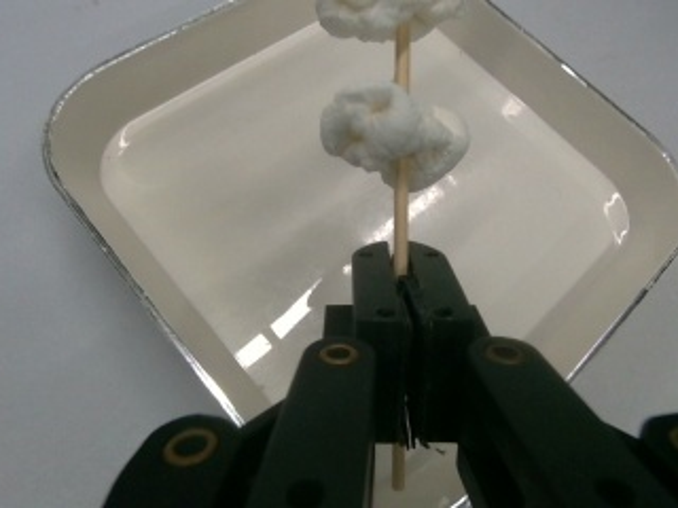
Which is farther out, the spot at pixel <414, 214> or the skewer near <401, 200>?
A) the skewer near <401, 200>
B) the spot at pixel <414, 214>
B
Tell me the distance from the viewpoint to the tray near <109, 255>.
A) 111 millimeters
B) 76 millimeters
A
For this photo, is the spot at pixel <87, 242> or the spot at pixel <384, 335> closer to the camera?
A) the spot at pixel <384, 335>
B) the spot at pixel <87, 242>
A
